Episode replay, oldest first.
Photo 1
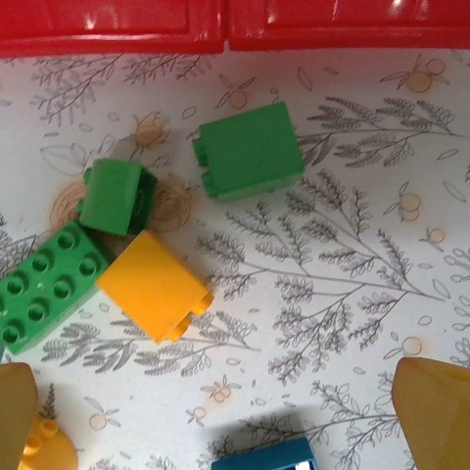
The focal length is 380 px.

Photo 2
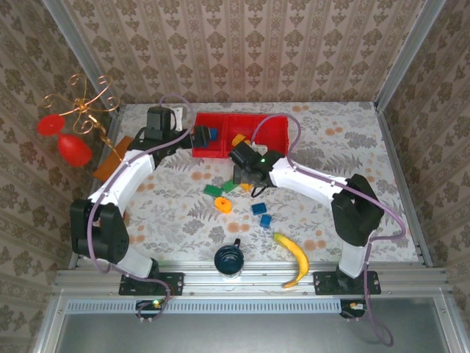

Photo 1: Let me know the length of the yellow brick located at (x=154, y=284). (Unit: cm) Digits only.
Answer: 4.5
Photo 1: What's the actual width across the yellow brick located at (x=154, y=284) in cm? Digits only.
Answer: 3.2
